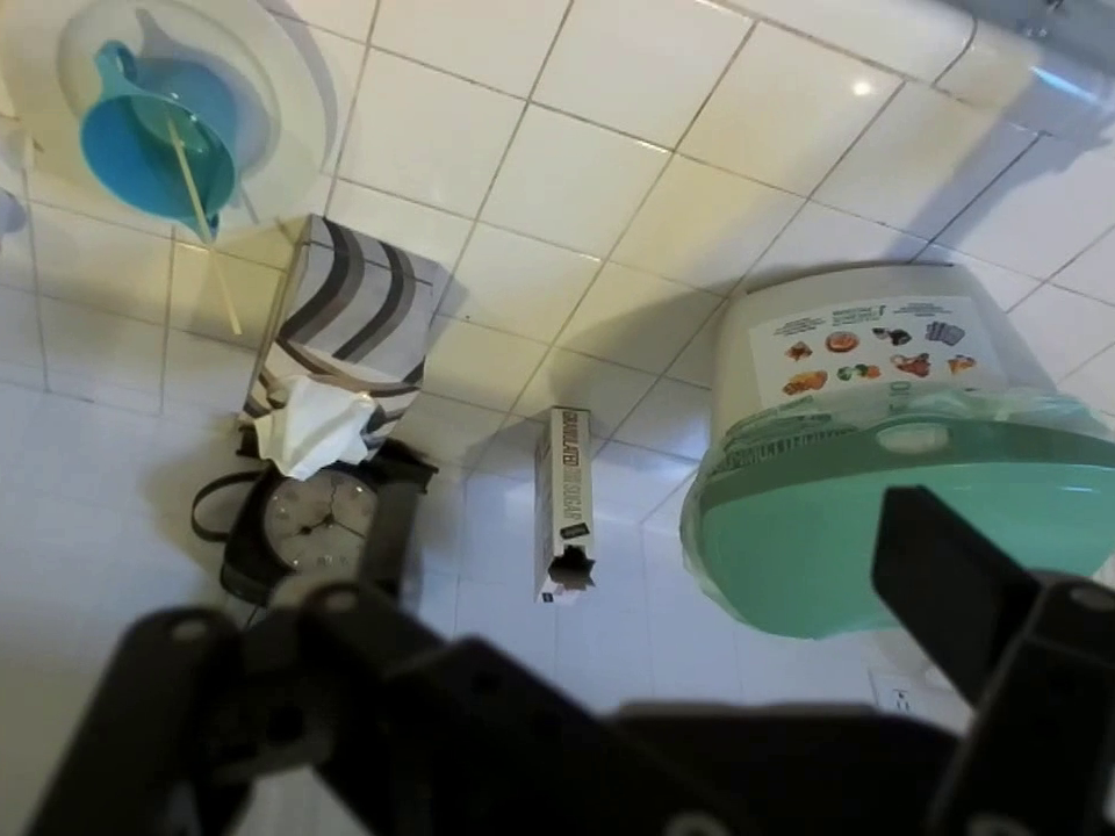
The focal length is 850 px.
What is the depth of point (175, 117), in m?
0.566
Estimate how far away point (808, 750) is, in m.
0.090
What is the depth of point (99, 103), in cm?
51.6
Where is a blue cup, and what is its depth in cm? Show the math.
Pixel: (160, 88)
Opposite edges: (143, 210), (181, 58)
Apparent span = √((181 − 143)² + (210 − 58)²) = 157 px
True span ≈ 10.2 cm
Depth = focal length × true span ÷ apparent span = 850 × 10.2 ÷ 157 = 55.2 cm
